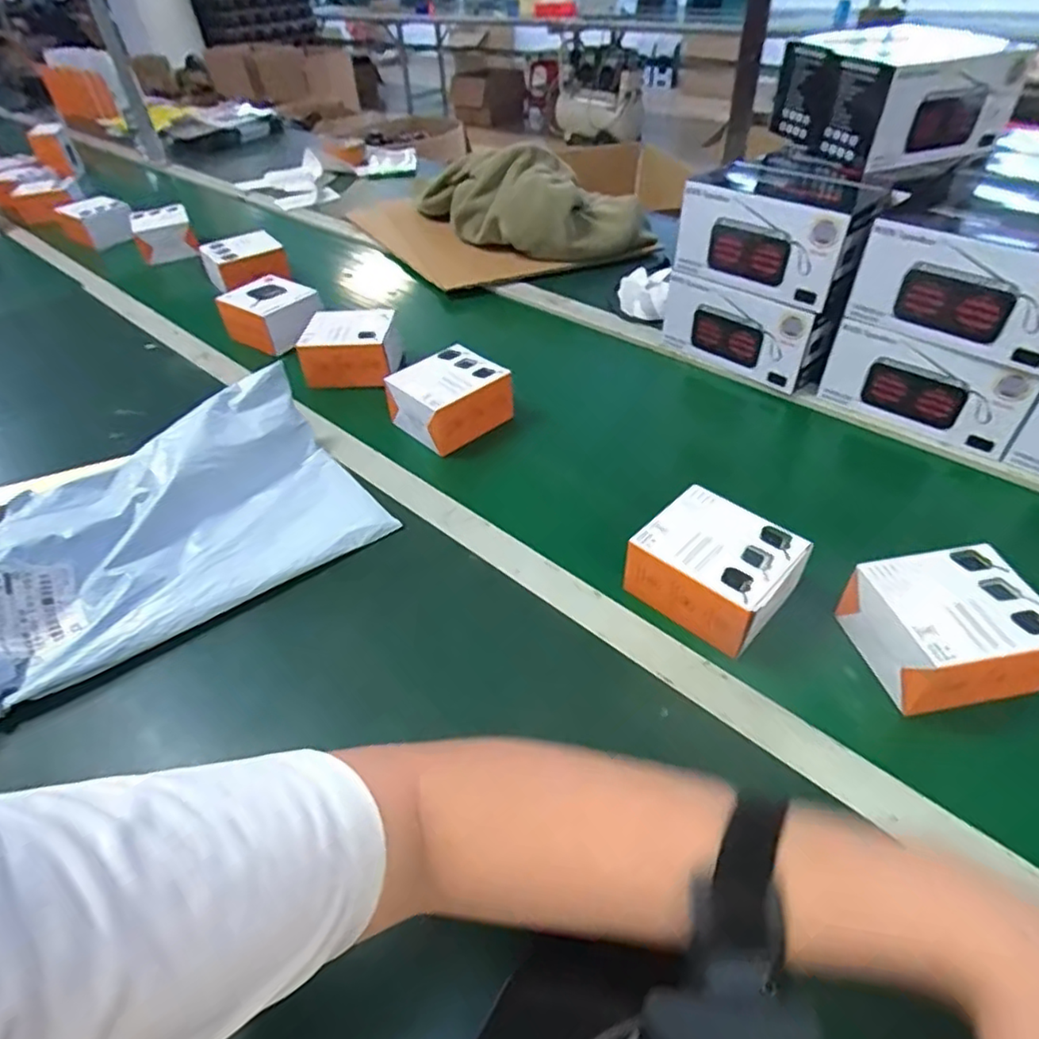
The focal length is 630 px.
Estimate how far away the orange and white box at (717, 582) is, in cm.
53.2
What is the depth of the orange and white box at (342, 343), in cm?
82.8
